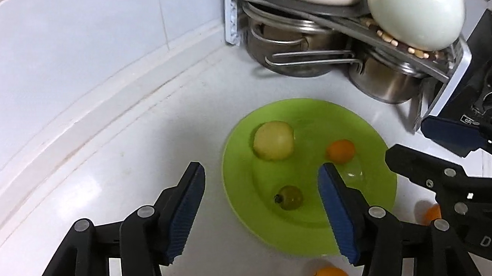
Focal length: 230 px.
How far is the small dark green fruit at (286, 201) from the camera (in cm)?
23.8
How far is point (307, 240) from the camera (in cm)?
20.9
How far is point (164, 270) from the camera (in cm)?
18.7
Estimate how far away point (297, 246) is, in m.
0.20
